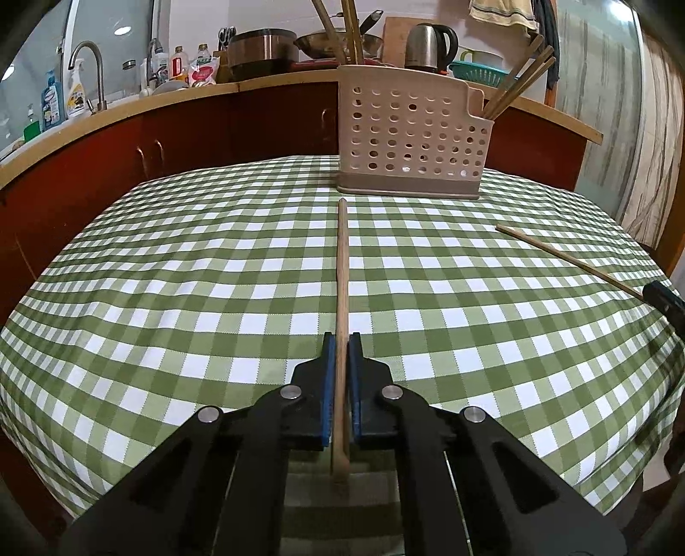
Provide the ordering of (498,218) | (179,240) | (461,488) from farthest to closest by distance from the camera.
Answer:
(498,218) → (179,240) → (461,488)

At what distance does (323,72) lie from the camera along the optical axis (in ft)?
1.888

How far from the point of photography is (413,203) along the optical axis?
0.271 metres

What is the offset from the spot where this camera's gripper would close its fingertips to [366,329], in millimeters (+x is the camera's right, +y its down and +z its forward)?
(13, -7, 9)

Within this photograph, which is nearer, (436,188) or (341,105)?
(341,105)

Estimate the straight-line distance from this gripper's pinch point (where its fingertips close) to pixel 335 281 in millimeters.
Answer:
51

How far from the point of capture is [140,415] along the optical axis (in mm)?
88

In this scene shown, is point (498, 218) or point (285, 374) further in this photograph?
point (498, 218)

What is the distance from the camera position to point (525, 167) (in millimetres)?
546

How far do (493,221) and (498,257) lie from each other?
0.075 meters

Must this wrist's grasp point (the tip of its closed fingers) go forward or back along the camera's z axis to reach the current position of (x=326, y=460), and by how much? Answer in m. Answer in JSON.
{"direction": "back", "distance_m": 0.044}

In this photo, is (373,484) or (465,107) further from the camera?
(465,107)

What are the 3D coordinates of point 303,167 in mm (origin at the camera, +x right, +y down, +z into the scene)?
(-59, -165, 372)

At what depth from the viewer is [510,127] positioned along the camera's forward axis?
500 millimetres

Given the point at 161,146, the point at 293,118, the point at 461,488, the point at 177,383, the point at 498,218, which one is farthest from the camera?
the point at 293,118

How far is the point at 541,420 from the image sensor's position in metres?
0.089

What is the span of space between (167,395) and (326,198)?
23.9cm

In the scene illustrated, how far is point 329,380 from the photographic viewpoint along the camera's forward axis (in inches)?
3.40

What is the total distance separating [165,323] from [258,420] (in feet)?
0.370

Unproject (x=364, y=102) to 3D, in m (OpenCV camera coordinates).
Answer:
(0.022, -0.175, 0.222)

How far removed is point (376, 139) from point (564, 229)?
0.897ft

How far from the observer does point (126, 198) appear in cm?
33.7

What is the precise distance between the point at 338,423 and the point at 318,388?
29 mm

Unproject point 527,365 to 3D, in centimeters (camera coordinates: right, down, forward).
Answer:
(10.5, 5.0, 11.6)

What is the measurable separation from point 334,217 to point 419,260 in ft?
0.303

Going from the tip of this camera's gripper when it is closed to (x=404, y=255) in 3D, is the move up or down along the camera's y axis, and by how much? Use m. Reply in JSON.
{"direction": "up", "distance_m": 0.050}

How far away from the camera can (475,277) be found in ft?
0.576
